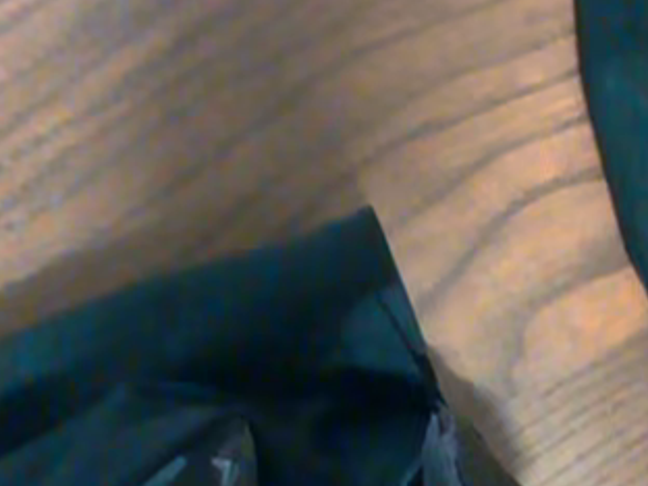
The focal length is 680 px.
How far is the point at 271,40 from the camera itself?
0.536 feet

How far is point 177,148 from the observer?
16.0cm

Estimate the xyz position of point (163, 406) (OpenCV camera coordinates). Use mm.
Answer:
(-37, 38, 157)

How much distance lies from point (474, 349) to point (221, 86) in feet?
0.29

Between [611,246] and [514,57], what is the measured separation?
5.5 cm

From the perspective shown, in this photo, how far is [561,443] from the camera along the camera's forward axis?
0.17 metres

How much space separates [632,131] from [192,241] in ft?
0.38

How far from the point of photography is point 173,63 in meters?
0.16

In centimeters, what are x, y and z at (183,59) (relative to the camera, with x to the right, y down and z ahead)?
(-3.4, -4.4, 16.1)

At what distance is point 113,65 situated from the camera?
159mm

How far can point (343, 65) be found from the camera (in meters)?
0.17

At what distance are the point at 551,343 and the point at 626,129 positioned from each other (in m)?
0.06

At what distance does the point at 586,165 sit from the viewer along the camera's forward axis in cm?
17.1

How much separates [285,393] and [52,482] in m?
0.06

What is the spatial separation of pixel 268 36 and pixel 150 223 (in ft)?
0.17

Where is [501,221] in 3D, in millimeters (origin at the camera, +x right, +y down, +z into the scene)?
(45, -6, 168)

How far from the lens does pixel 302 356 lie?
16.0cm

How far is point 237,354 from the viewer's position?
15.8 cm
